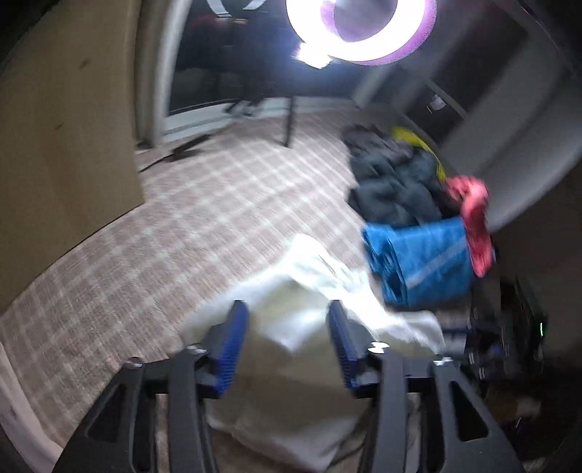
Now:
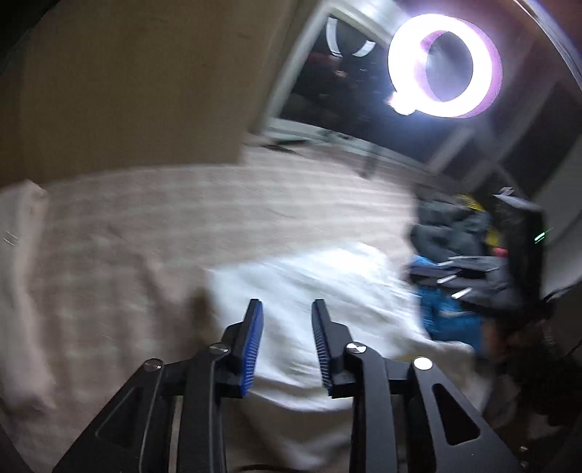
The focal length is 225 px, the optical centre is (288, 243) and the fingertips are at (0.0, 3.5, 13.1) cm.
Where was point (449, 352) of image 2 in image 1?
[425, 332]
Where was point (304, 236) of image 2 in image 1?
[239, 262]
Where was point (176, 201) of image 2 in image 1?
[102, 288]
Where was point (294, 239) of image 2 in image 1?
[230, 272]
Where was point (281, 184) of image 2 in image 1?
[197, 205]
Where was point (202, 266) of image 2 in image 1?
[158, 351]
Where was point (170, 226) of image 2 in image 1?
[111, 322]
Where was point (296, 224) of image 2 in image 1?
[227, 251]
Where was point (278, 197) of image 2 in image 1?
[198, 224]
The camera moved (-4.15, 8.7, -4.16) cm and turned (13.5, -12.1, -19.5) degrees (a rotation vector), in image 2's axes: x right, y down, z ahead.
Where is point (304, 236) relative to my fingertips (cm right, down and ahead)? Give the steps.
Match in image 1: (239, 262)
Lens distortion: small
Corrected for the turn = (239, 262) rotated by (-13.5, 12.1, 19.5) degrees = (273, 305)
Disparity in y = 305 - 236 = 69 px
Pixels from centre = 305 - 243 = 62 px
Depth = (focal length * move down - pixels from centre * move ahead) / disparity = (225 * 8.7 - 62 * (-4.16)) / 69 = (1957.5 - (-257.92)) / 69 = 2215.42 / 69 = 32.1 cm
Right of the camera = (x - centre x) * depth / focal length = (304 - 288) * 32.1 / 225 = 2.3 cm
Down from the camera = (y - centre y) * depth / focal length = (236 - 243) * 32.1 / 225 = -1.0 cm
From the fingertips = (right, down, depth) - fingertips = (2.3, -1.0, 32.1) - (0.0, 3.5, 13.1) = (2.3, -4.5, 19.0) cm
Between the fingers? no
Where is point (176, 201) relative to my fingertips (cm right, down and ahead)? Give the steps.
Match in image 1: (102, 288)
Lens distortion: significant, but it mostly cancels in the depth
Corrected for the turn = (102, 288) rotated by (-13.5, 12.1, 19.5) degrees = (153, 282)
Disparity in y = 282 - 201 = 81 px
Pixels from centre = 282 - 243 = 39 px
Depth = (focal length * move down - pixels from centre * move ahead) / disparity = (225 * 8.7 - 39 * (-4.16)) / 81 = (1957.5 - (-162.24)) / 81 = 2119.74 / 81 = 26.2 cm
Right of the camera ~ -14.4 cm
Down from the camera ~ -5.4 cm
From the fingertips = (right, down, depth) - fingertips = (-14.4, -5.4, 26.2) - (0.0, 3.5, 13.1) = (-14.4, -8.9, 13.1) cm
Between the fingers? no
